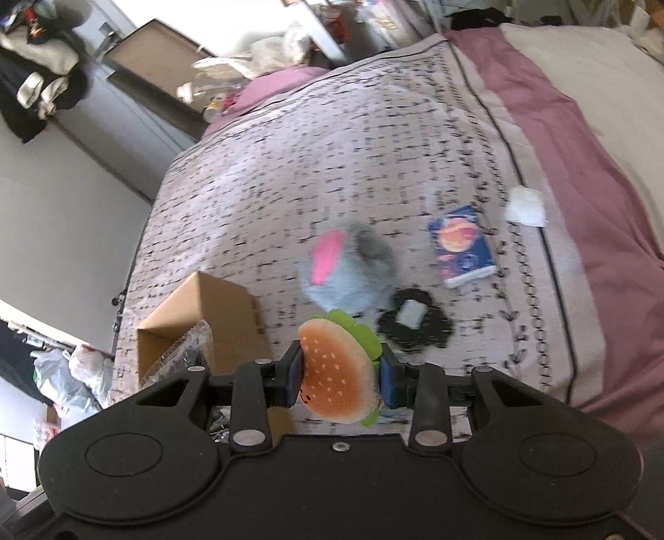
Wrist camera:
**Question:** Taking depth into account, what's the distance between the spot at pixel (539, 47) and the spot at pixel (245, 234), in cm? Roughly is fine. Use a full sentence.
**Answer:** Measured point to point, the spot at pixel (539, 47) and the spot at pixel (245, 234) are 63 cm apart.

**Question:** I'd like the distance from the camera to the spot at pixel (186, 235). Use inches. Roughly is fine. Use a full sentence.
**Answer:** The range from the camera to the spot at pixel (186, 235) is 21 in.

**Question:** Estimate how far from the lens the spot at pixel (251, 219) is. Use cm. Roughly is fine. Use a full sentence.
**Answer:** The distance between the lens and the spot at pixel (251, 219) is 46 cm.

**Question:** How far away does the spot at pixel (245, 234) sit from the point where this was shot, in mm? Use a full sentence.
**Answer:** From the viewpoint of this photo, the spot at pixel (245, 234) is 444 mm away.

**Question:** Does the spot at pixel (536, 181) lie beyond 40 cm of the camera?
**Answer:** Nope.

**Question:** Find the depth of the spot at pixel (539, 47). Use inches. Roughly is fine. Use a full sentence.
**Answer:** Measured from the camera, the spot at pixel (539, 47) is 14 in away.

